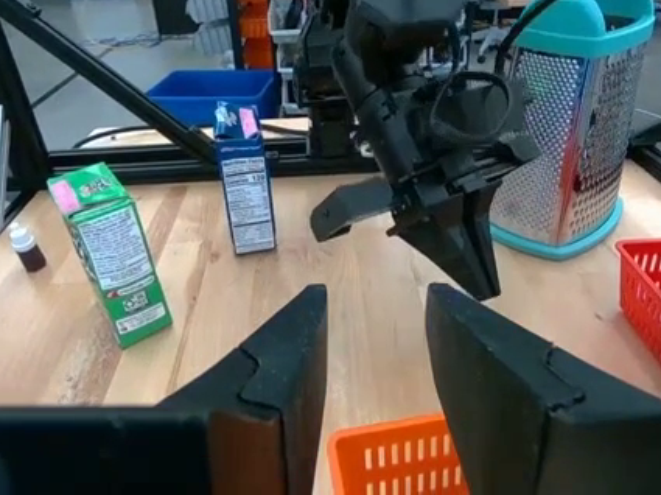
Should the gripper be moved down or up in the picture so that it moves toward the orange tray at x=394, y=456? down
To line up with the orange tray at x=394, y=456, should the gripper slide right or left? right
